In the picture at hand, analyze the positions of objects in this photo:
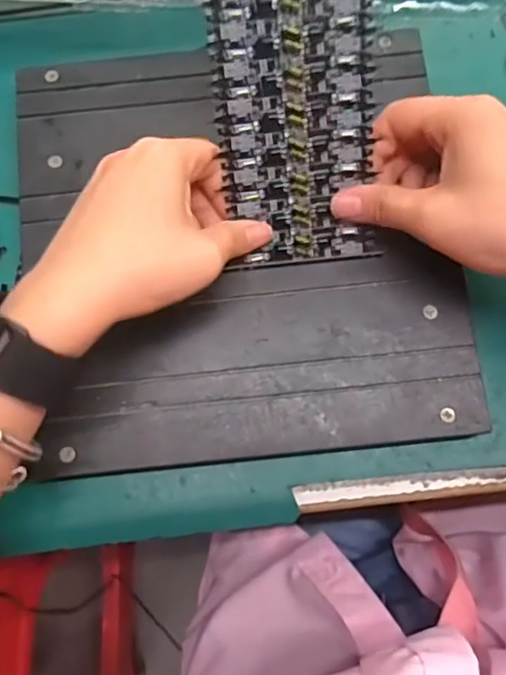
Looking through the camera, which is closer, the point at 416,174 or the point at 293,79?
the point at 293,79

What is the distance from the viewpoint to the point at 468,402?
294 mm

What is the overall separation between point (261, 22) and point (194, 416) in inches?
7.25

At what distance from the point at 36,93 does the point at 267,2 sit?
147 mm

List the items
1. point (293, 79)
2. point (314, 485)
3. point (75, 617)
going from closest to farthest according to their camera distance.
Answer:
point (293, 79), point (314, 485), point (75, 617)

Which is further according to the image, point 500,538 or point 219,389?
point 500,538

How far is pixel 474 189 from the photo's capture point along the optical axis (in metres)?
0.25

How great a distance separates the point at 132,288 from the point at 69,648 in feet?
3.10

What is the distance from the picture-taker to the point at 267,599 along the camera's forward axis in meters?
0.42

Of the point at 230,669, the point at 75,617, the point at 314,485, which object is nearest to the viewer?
the point at 314,485

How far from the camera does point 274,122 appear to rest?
0.28 m

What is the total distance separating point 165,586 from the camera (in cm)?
93.5

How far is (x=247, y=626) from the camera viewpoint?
0.42m

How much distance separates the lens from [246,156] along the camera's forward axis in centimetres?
28.7

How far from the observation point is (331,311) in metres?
0.30

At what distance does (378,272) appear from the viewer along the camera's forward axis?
31.2cm

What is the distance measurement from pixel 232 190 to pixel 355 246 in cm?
7.0

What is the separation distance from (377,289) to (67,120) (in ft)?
0.64

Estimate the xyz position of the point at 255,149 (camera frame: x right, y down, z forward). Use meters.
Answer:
(0.001, -0.090, 0.286)

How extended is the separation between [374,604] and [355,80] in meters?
0.31

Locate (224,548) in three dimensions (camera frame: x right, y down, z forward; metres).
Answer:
(-0.024, 0.180, 0.500)

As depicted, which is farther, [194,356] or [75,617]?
[75,617]

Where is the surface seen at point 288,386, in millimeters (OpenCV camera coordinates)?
(18, 25, 296)
